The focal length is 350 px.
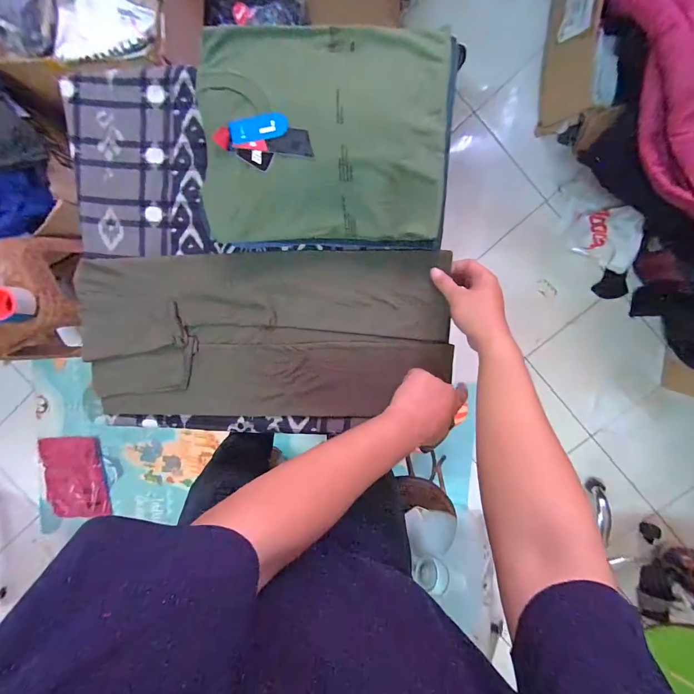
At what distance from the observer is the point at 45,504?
1691 millimetres

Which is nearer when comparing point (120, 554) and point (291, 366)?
point (120, 554)

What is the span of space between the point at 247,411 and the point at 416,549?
539 mm

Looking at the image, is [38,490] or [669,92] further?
[38,490]

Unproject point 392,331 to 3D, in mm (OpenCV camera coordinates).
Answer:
(75, -25, 567)

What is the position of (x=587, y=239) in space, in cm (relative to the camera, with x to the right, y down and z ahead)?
(83.1, -37.0, 119.7)

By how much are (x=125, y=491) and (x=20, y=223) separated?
1.127 m

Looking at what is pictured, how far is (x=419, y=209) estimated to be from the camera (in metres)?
0.497

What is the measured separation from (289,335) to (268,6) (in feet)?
4.057

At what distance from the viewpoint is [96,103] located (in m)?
0.575

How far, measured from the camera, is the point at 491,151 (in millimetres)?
1302

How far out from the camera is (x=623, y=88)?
98.3 cm

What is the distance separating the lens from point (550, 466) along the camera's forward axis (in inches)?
14.40

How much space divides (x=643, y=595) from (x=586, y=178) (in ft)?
5.294

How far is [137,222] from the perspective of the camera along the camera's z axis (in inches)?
23.39

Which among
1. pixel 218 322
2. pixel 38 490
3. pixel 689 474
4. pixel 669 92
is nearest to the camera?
pixel 218 322

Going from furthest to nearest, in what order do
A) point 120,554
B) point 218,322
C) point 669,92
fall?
point 669,92
point 218,322
point 120,554

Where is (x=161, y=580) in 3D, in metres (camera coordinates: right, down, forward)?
(-0.148, 0.187, 0.277)

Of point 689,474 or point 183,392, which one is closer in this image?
point 183,392

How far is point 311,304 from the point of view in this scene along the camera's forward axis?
1.913 ft

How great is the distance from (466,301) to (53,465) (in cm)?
190.1

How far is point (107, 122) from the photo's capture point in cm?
57.9

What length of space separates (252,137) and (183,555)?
50.7 centimetres
